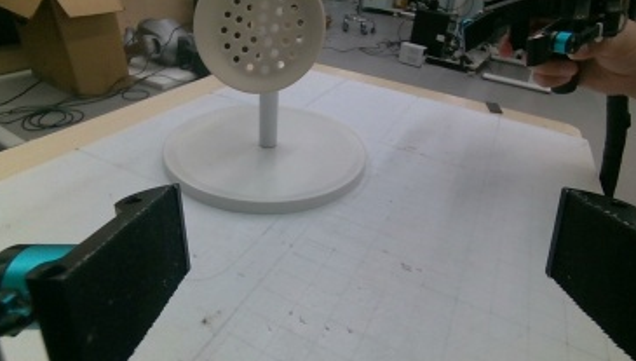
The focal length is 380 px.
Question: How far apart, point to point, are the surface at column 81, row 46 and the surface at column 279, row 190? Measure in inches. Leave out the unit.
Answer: 79.4

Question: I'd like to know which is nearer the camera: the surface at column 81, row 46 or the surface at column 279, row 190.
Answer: surface at column 279, row 190

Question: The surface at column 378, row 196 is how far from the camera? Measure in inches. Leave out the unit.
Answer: 14.3

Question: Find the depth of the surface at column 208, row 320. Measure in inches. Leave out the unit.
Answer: 9.3

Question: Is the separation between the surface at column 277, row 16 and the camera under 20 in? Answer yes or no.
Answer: yes

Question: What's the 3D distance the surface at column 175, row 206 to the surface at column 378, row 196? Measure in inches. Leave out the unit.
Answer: 11.3

